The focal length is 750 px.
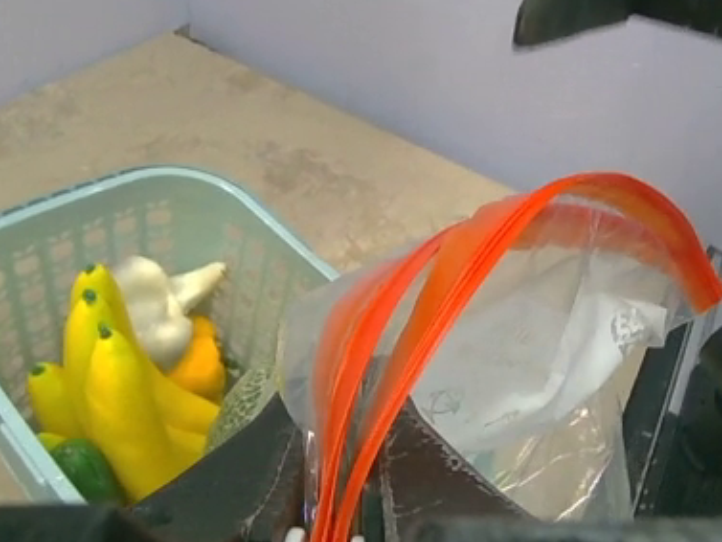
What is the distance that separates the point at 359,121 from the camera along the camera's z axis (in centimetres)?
90.6

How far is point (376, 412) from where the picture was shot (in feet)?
0.32

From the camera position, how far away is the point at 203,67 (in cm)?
93.3

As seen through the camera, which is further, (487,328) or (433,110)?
(433,110)

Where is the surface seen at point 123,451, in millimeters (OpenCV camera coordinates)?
(-118, 89, 377)

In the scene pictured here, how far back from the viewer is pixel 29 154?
750 mm

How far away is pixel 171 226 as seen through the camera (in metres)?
0.50

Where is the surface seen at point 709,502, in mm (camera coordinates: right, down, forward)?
(266, 176, 561)

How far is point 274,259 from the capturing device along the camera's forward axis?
0.48 m

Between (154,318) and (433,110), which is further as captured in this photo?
(433,110)

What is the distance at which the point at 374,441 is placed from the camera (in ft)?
0.31

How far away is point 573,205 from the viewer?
0.15 m

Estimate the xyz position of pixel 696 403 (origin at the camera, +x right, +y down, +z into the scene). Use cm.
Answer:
(27.0, 10.6, 59.3)

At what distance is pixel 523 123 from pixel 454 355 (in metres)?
0.73

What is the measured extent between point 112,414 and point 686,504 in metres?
0.43

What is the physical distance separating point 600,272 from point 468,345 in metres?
0.04

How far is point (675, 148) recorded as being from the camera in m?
0.77

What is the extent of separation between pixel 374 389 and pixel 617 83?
747mm

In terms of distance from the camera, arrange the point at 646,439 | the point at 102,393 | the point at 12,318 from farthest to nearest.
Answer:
the point at 646,439 → the point at 12,318 → the point at 102,393

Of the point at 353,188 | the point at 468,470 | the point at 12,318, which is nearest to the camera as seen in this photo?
the point at 468,470

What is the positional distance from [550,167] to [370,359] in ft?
2.61

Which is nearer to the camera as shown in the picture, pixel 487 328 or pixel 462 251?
pixel 462 251

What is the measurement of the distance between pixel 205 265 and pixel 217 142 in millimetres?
330
